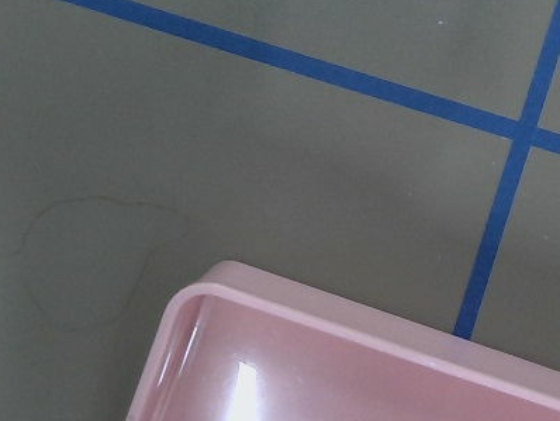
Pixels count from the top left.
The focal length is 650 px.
Question: Estimate how far from the lens the spot at pixel (311, 80) is. Answer in cm. No need to be exact.
Answer: Roughly 33 cm.

Question: Compute the depth of the spot at pixel (252, 16) in camera coordinates. Answer in cm. No need to be exact.
Answer: Roughly 32 cm.

Question: Looking at this photo, what's the depth of the spot at pixel (435, 265) in cm? No need to be exact.
Answer: Roughly 34 cm.

